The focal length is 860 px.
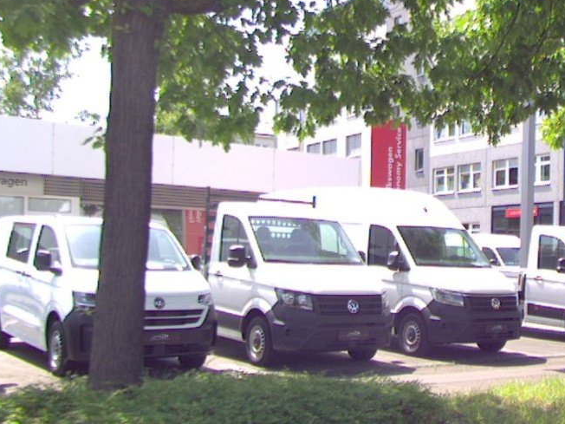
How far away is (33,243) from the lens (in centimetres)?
1227

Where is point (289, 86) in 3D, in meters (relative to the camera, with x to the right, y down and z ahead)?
(0.09, -1.06, 7.74)

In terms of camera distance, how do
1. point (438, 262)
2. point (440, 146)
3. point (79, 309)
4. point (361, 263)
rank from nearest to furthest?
point (79, 309) < point (361, 263) < point (438, 262) < point (440, 146)

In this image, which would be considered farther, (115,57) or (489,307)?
(489,307)

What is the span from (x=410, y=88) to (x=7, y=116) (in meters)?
12.3

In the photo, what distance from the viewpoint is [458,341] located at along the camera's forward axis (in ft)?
43.5

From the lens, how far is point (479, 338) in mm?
13216

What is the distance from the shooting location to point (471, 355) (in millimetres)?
13850

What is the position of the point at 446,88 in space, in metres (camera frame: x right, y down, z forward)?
(1.83, -1.31, 9.45)

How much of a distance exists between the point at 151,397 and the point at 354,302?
5.56m

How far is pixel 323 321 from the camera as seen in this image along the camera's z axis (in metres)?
11.7

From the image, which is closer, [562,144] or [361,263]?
[361,263]

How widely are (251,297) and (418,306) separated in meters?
2.87

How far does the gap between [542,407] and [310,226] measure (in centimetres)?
648

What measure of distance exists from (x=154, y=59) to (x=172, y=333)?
14.9ft

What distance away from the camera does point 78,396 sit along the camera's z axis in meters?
6.14

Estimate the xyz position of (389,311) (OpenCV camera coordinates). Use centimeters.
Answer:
(157, 139, 1230)

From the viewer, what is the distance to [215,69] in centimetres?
826

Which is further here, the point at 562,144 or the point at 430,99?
the point at 562,144

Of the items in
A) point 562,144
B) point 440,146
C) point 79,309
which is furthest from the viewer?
point 440,146

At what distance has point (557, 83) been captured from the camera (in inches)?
355

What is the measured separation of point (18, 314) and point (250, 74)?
6.07 meters

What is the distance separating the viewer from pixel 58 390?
7.14 m
